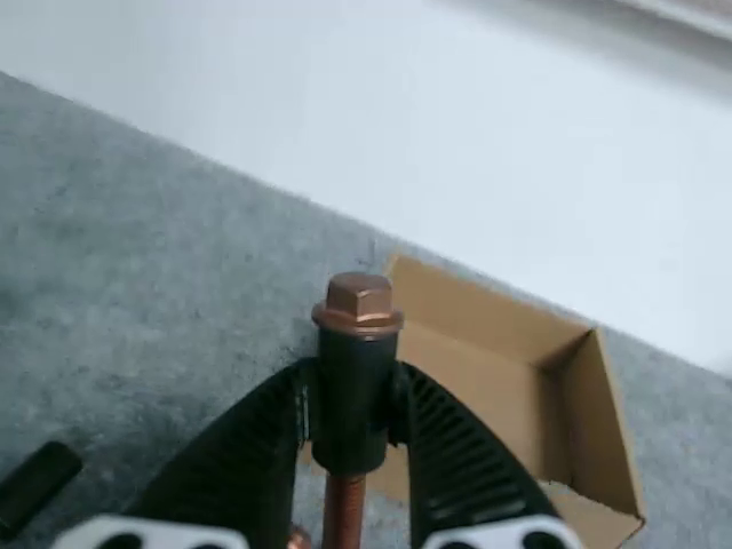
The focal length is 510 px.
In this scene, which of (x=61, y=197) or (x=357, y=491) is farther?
(x=61, y=197)

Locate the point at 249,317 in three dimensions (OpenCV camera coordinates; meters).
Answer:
(-0.093, 0.030, 0.364)

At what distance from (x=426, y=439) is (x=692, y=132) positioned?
1.451ft

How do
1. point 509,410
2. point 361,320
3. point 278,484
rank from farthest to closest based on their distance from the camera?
point 509,410, point 361,320, point 278,484

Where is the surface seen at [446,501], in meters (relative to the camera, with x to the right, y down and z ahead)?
(0.010, 0.035, 0.081)

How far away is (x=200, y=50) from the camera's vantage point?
492 mm

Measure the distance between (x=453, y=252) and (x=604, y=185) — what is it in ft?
0.502

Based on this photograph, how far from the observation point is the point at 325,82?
482 mm

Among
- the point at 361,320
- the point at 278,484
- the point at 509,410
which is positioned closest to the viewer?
the point at 278,484

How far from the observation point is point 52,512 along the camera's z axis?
21.8 cm

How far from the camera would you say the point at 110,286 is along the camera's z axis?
1.122ft

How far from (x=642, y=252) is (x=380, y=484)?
0.346 metres

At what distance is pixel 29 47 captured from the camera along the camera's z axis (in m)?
0.532

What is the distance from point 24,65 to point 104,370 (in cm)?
44.1

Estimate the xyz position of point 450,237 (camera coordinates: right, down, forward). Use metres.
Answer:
(0.070, -0.038, 0.524)

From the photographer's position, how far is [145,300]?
342 millimetres

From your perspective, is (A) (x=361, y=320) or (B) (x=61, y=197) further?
(B) (x=61, y=197)

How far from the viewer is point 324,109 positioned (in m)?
0.492

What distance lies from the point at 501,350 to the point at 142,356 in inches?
10.18

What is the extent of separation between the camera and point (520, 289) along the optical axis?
0.534m

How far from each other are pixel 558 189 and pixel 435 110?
13.5 centimetres

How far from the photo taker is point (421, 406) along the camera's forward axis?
0.108 meters
